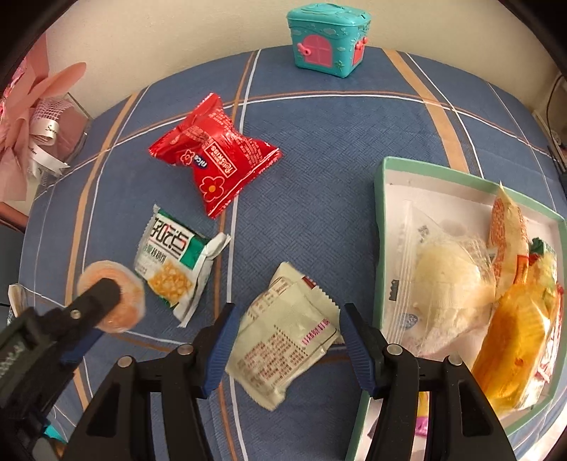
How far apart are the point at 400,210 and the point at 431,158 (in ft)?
0.226

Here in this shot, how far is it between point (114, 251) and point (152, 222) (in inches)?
3.05

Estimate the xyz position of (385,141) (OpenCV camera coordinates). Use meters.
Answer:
(0.084, -0.092, 0.157)

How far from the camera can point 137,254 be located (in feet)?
0.449

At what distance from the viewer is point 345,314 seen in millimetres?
105

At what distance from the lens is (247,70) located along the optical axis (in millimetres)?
205

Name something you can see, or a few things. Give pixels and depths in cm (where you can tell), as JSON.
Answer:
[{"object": "beige packet", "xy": [287, 337]}, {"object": "red packet", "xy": [216, 157], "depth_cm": 13.0}, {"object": "green box", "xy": [381, 227], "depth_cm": 12.1}, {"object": "green-white packet", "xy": [173, 264], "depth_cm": 12.8}]

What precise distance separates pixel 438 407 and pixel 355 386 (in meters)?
0.083

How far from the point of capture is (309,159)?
0.160 meters

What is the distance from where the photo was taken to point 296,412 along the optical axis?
12.1 centimetres

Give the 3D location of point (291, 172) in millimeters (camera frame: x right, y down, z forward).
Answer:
(3, -59, 159)

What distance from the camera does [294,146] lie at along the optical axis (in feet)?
0.537

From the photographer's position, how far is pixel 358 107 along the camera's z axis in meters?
0.169

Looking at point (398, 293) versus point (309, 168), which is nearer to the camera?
point (398, 293)

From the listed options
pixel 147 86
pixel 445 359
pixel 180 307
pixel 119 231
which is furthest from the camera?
pixel 147 86

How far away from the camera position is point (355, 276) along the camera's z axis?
0.454ft

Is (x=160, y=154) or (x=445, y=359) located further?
(x=160, y=154)

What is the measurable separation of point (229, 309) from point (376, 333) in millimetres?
73
